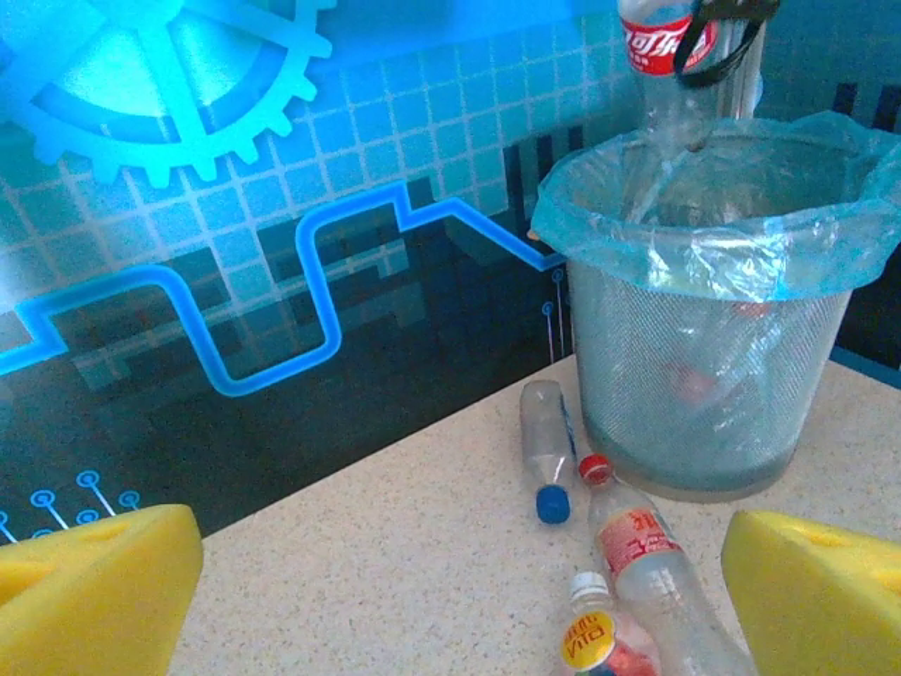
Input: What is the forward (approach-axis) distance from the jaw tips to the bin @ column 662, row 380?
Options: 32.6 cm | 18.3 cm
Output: 32.6 cm
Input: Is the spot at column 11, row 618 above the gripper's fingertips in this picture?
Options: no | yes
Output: no
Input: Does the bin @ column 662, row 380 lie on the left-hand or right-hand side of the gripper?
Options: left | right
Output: right
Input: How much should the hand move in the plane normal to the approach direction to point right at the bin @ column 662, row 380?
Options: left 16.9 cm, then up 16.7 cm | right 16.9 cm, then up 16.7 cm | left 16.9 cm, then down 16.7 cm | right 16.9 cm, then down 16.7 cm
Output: right 16.9 cm, then down 16.7 cm
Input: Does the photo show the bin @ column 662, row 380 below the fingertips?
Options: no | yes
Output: no
